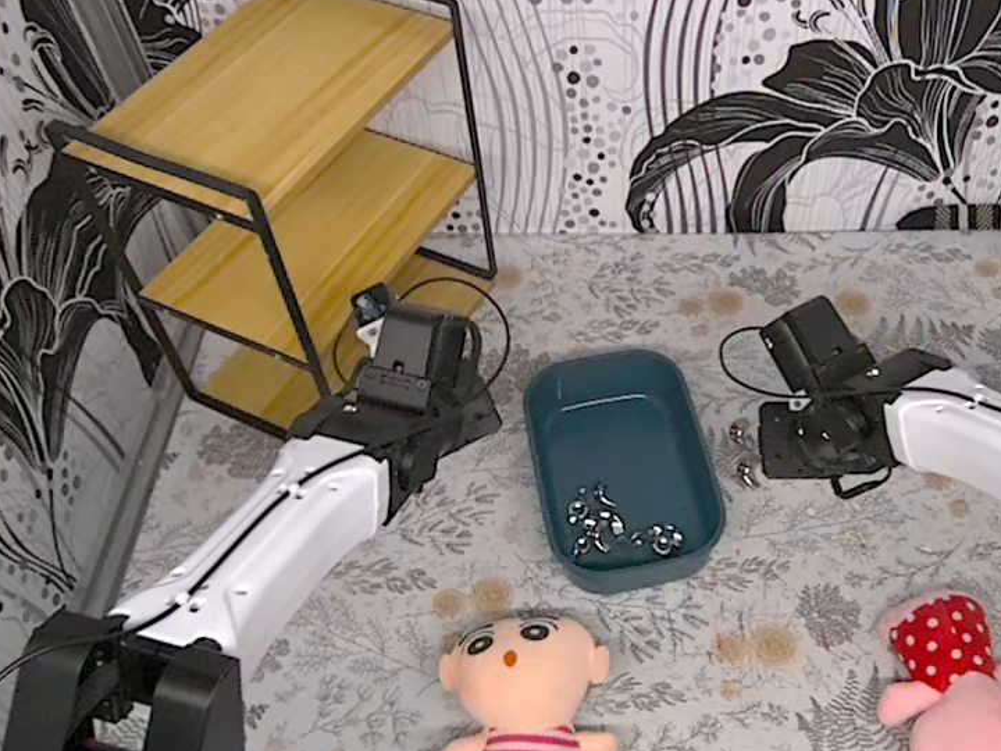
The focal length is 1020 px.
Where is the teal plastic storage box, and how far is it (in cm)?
(629, 431), 104.7 cm
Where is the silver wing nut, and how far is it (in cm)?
(736, 430), 104.5 cm
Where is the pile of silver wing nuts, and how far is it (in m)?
(595, 526), 0.979 m
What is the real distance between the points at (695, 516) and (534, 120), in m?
0.483
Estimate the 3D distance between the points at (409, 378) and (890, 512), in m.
0.530
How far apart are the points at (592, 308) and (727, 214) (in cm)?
21.7
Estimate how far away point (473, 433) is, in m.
0.820
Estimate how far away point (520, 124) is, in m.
1.154
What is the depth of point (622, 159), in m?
1.197
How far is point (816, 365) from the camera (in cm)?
78.3
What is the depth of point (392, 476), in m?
0.621
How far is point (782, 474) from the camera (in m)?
0.887
